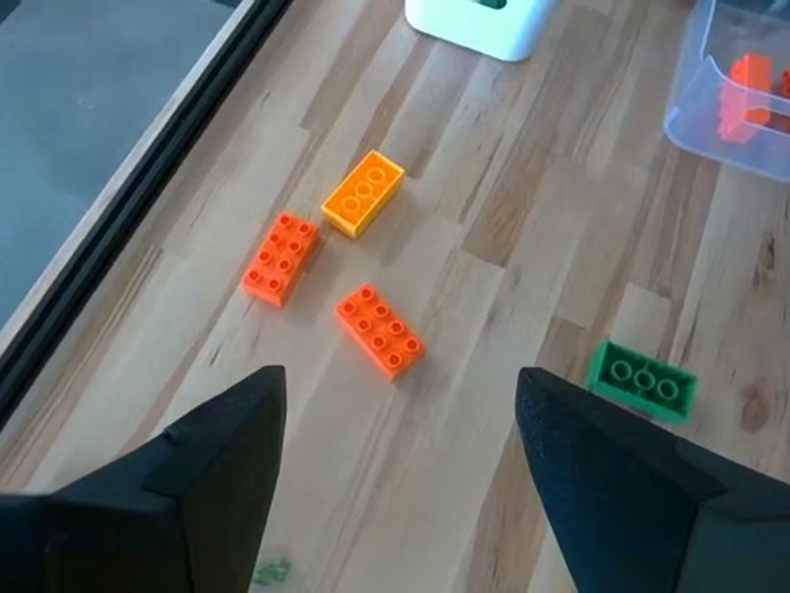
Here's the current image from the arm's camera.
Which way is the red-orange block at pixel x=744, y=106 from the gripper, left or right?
Right
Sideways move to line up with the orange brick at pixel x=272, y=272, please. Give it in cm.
Left: 7.6cm
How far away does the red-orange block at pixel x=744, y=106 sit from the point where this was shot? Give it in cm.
~38.3cm
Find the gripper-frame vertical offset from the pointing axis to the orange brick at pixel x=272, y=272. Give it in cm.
Down: 5.7cm
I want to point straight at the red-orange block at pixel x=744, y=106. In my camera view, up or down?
Up
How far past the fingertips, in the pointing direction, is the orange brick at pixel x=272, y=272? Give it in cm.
~27.3cm
